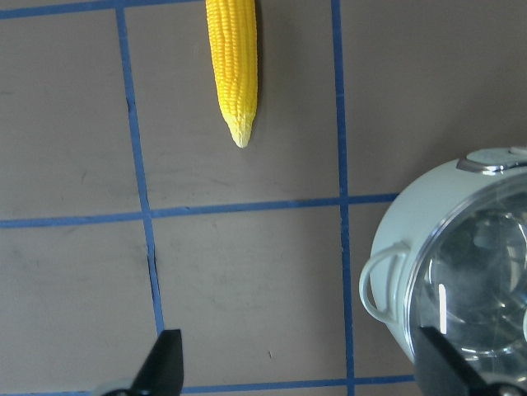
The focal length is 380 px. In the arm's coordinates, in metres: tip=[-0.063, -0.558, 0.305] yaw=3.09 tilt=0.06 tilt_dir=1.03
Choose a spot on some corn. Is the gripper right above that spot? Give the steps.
Corn: pixel (231, 18)
Going straight down, the gripper lands at: (283, 206)
Gap right in the image ≈ -0.052 m
Gap up in the image ≈ 0.201 m
Image right, in the arm's axes = (cos(yaw), sin(yaw)) = (cos(3.09), sin(3.09)) = (-0.999, 0.052)
Image up, in the arm's axes = (-sin(yaw), cos(yaw)) = (-0.052, -0.999)
Move = gap right × image right + gap up × image up = -0.052 × (-0.999, 0.052) + 0.201 × (-0.052, -0.999) = (0.041, -0.204) m
Target = tip + move = (-0.063, -0.558) + (0.041, -0.204) = (-0.022, -0.762) m
Distance to move = √(0.041² + (-0.204)²) = 0.208 m
Lined up (within 0.02 m)? 0.208 ≥ 0.02, so no
